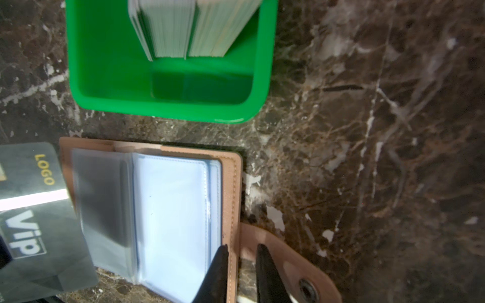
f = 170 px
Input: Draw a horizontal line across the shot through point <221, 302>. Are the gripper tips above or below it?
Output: In the shot, the gripper tips are above point <221, 302>.
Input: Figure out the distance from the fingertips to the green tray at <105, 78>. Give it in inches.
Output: Approximately 4.5 inches.
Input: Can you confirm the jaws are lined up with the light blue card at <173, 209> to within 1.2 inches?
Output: No.
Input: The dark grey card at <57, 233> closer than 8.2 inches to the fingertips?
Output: Yes.
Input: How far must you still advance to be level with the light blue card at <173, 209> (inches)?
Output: 0.9 inches more.
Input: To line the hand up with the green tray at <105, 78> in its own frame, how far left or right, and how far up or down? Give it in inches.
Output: The gripper should go 2.8 inches left and 3.2 inches up.
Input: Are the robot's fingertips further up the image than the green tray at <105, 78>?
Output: No.
